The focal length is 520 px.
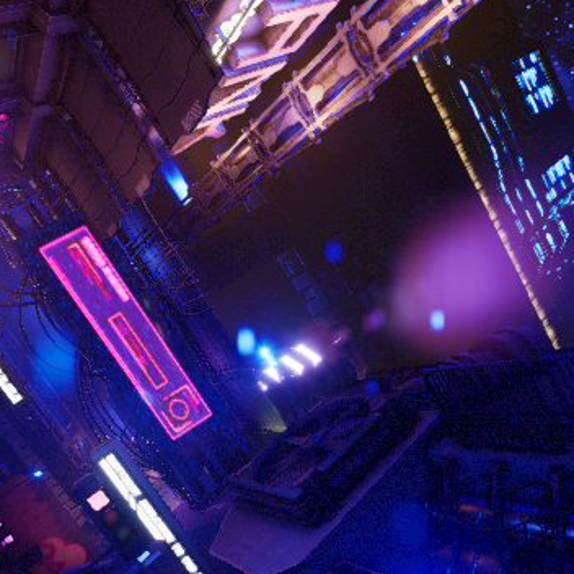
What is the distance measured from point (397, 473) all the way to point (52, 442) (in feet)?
156

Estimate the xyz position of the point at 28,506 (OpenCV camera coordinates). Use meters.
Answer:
(-21.51, 18.83, 46.02)

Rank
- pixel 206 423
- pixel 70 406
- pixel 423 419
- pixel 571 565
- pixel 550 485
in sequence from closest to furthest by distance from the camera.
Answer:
pixel 571 565, pixel 550 485, pixel 423 419, pixel 206 423, pixel 70 406

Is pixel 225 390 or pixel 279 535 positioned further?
pixel 225 390

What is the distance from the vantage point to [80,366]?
30.5 metres

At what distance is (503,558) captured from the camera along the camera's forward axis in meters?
10.4

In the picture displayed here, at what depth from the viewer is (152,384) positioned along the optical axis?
98.9ft

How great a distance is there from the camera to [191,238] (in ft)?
144

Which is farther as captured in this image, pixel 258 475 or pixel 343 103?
pixel 343 103

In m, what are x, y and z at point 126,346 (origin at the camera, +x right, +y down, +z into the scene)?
(-8.61, 3.46, 29.97)

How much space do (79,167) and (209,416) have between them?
15326mm

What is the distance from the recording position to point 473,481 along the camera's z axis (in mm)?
12045

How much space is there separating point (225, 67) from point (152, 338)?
15.3 metres

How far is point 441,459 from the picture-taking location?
12490 millimetres

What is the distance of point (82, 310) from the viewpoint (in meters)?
29.6

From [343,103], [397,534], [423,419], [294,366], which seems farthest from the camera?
[294,366]

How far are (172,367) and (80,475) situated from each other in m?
25.0

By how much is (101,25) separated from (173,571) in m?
26.0

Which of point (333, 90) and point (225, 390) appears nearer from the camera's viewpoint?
point (333, 90)

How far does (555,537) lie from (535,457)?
5.17 feet

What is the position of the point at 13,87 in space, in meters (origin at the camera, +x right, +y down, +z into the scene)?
(-8.76, -6.41, 19.13)

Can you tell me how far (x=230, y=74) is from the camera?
21.6 metres

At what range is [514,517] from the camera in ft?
34.1
